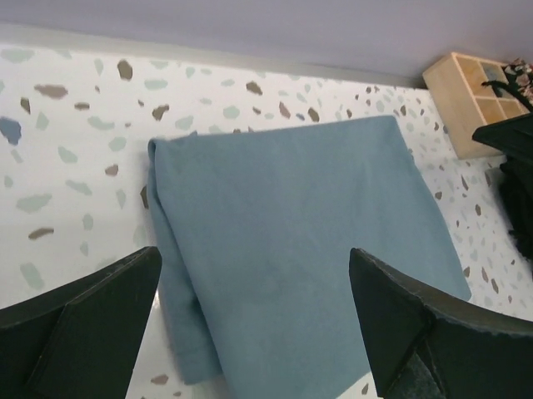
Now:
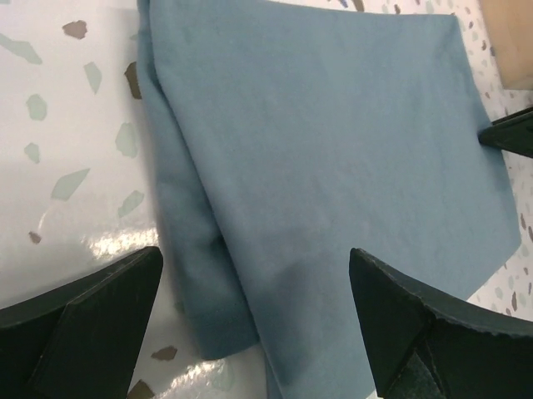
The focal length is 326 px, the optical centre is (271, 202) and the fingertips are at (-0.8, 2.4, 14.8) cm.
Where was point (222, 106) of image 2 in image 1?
[201, 210]
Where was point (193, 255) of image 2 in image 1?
[179, 312]
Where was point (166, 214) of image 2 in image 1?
[162, 285]
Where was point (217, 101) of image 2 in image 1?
[198, 207]
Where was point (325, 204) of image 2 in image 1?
[274, 273]
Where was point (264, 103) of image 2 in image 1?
[230, 206]
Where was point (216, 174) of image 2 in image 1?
[195, 257]
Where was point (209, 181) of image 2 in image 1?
[189, 262]
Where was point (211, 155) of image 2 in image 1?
[192, 245]
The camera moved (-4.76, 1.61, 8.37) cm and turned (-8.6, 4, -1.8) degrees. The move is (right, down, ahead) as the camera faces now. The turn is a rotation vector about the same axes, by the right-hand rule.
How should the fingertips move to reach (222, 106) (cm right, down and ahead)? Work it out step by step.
Same point in image 1: (201, 210)
Lens distortion: small
Corrected for the turn = (201, 210) rotated by (8.6, -4, 1.8) degrees = (177, 158)
Disparity in y = 158 - 106 = 52 px
Pixels from centre = 158 - 202 = -44 px
Depth = (focal length * move down - pixels from centre * move ahead) / disparity = (326 * 1.61 - (-44) * 8.37) / 52 = (524.86 - (-368.28)) / 52 = 893.14 / 52 = 17.2 cm
Right of the camera = (x - centre x) * depth / focal length = (222 - 271) * 17.2 / 326 = -2.6 cm
Down from the camera = (y - centre y) * depth / focal length = (106 - 202) * 17.2 / 326 = -5.1 cm
Offset = (right, down, depth) - fingertips = (-2.6, -5.1, 17.2) - (-0.8, 2.4, 14.8) = (-1.8, -7.5, 2.4) cm
Would the fingertips close on that exact spot? no
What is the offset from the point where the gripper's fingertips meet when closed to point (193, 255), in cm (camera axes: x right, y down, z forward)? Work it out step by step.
Same point in image 1: (179, 312)
Lens distortion: small
Corrected for the turn = (179, 312) rotated by (8.6, -4, 1.8) degrees = (155, 258)
Disparity in x = 155 - 193 = -38 px
Pixels from centre = 155 - 271 = -116 px
Depth = (focal length * move right - pixels from centre * move ahead) / disparity = (326 * (-4.76) - (-116) * 8.37) / (-38) = (-1551.76 - (-970.92)) / (-38) = -580.84 / (-38) = 15.3 cm
Right of the camera = (x - centre x) * depth / focal length = (193 - 271) * 15.3 / 326 = -3.7 cm
Down from the camera = (y - centre y) * depth / focal length = (255 - 202) * 15.3 / 326 = 2.5 cm
Offset = (right, down, depth) - fingertips = (-3.7, 2.5, 15.3) - (-0.8, 2.4, 14.8) = (-2.9, 0.1, 0.5) cm
Would the fingertips close on that exact spot? maybe
